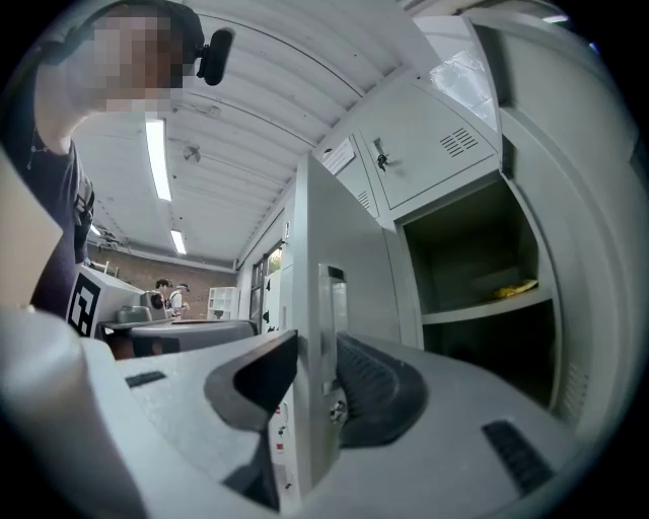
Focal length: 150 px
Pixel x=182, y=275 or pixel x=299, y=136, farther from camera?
pixel x=182, y=275
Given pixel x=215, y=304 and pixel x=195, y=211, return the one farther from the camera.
pixel x=215, y=304
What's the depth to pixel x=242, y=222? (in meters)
2.84
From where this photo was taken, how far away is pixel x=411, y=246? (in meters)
0.33
